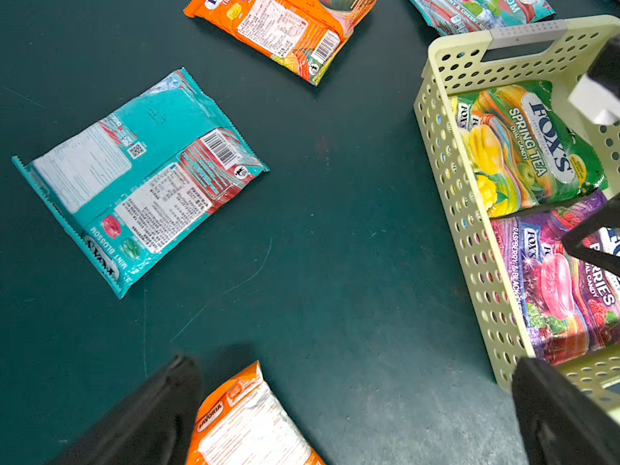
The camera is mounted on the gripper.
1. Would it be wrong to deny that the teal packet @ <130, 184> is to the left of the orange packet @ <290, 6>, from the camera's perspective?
yes
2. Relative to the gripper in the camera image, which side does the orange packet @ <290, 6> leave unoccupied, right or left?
right
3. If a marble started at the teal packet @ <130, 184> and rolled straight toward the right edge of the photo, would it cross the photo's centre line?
yes
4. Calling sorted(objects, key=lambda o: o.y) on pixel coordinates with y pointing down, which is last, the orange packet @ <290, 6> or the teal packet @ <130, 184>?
the teal packet
